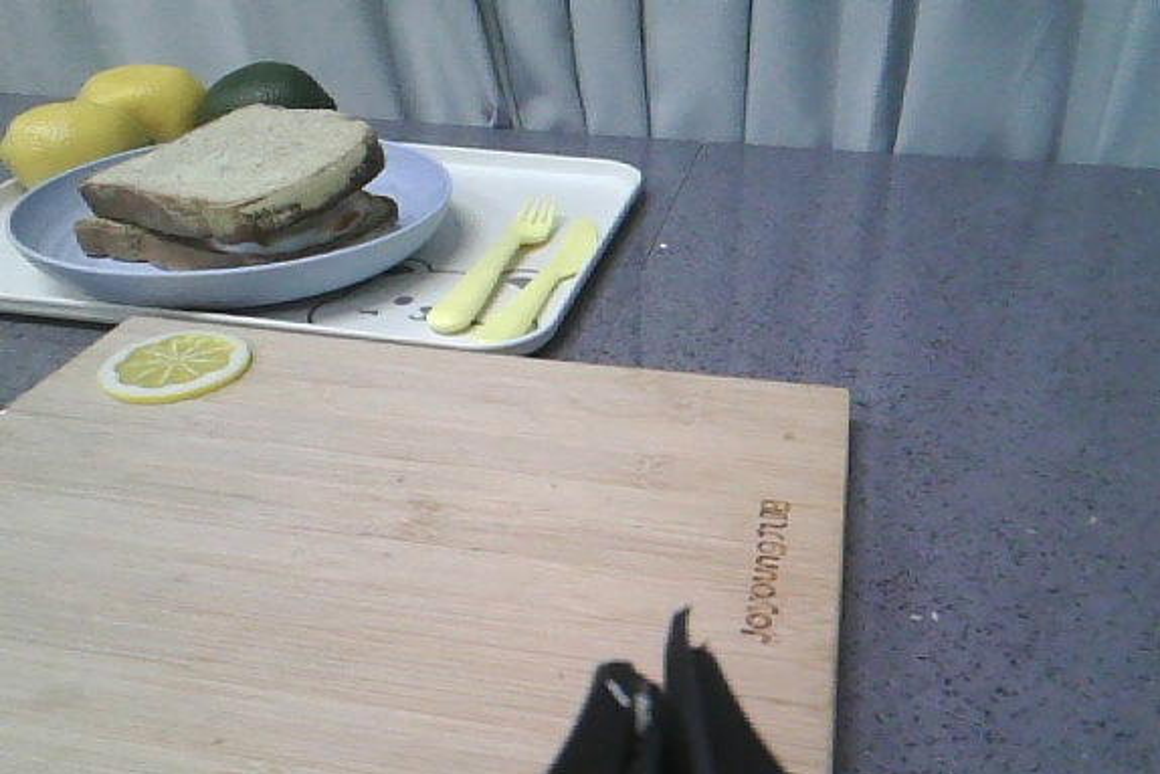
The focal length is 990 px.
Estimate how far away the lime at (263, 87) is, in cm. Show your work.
Physical size ~ 7.0 cm
Endpoints: (206, 94), (316, 82)
Apparent size = sqrt((316 - 206)**2 + (94 - 82)**2) = 111 px
Distance from the camera = focal length * physical size / apparent size = 990 * 7.0 / 111 = 62.4 cm
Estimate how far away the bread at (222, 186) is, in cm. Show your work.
Physical size ~ 12.2 cm
Endpoints: (138, 225), (365, 123)
Apparent size = sqrt((365 - 138)**2 + (225 - 123)**2) = 249 px
Distance from the camera = focal length * physical size / apparent size = 990 * 12.2 / 249 = 48.5 cm
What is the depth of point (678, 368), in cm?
46.1
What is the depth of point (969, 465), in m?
0.40
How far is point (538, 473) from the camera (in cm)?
36.2
